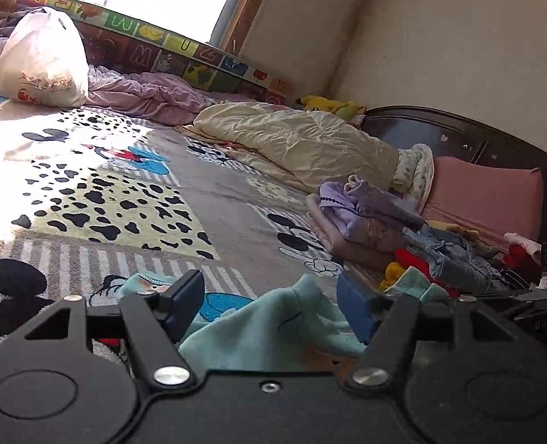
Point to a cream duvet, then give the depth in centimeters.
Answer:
(302, 140), 115.7 centimeters

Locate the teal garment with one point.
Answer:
(270, 334)

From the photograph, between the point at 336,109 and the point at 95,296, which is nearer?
the point at 95,296

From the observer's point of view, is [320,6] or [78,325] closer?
[78,325]

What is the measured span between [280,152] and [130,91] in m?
0.660

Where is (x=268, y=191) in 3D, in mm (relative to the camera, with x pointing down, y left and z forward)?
(-86, 13, 946)

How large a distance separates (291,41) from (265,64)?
234 millimetres

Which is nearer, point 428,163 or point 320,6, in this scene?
point 428,163

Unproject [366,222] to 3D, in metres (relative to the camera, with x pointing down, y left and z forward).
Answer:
(0.001, -0.191, 0.673)

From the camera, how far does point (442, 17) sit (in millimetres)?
1446

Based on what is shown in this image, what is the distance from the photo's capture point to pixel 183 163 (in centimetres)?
87.4

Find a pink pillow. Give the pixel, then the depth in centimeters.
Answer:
(486, 199), 107.9 centimeters

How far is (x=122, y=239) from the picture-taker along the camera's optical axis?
1.352ft

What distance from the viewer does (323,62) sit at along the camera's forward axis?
2.026 meters

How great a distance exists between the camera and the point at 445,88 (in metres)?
1.449

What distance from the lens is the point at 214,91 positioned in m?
1.775

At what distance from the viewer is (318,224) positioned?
0.778m

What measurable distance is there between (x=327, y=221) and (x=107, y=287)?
1.711 ft

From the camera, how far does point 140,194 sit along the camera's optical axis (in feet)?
1.849

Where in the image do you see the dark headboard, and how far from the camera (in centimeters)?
[473, 140], 127.3 centimeters

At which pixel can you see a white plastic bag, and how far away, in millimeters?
[40,64], 797 millimeters

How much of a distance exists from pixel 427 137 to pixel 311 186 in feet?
2.527
